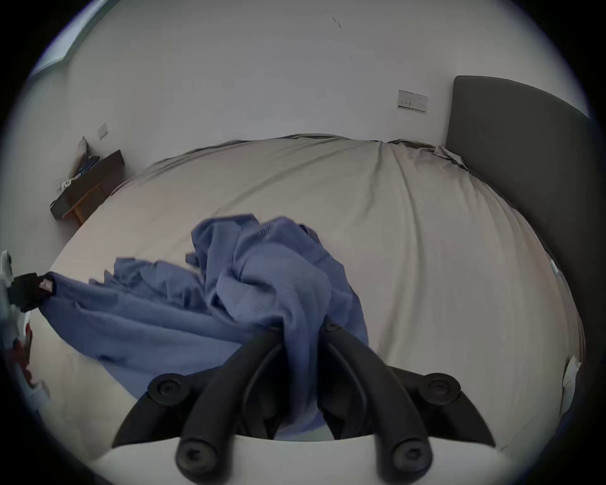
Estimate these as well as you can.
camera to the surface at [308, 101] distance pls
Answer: Estimated at 0.715 metres.
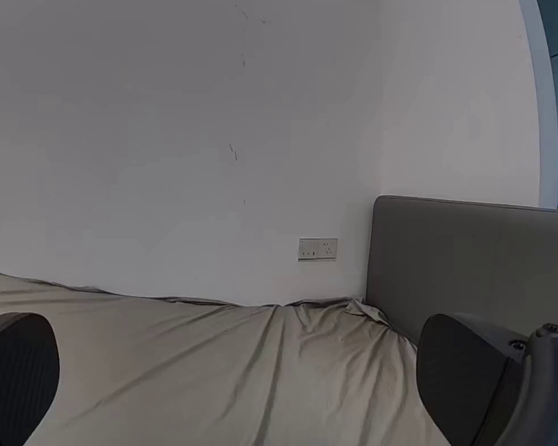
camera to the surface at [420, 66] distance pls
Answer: Estimated at 1.107 metres.
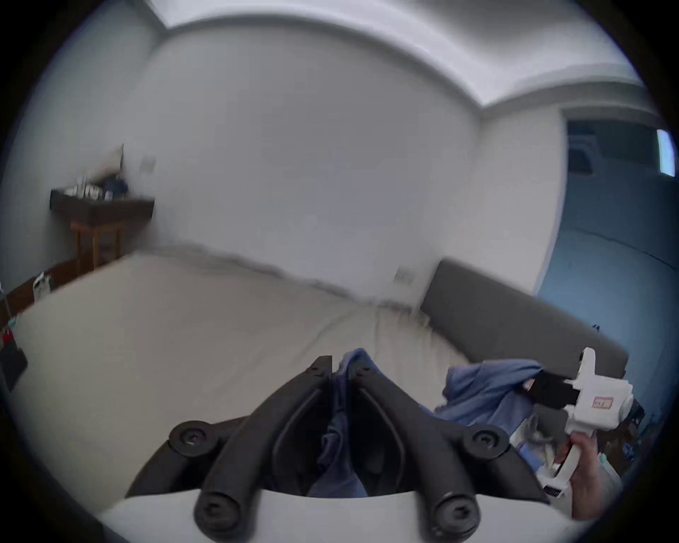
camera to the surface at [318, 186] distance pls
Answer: Estimated at 1.228 metres.
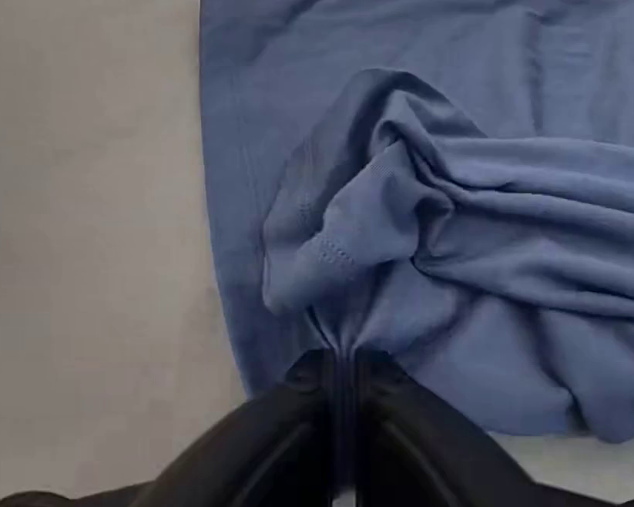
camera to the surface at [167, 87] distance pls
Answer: Estimated at 0.200 metres.
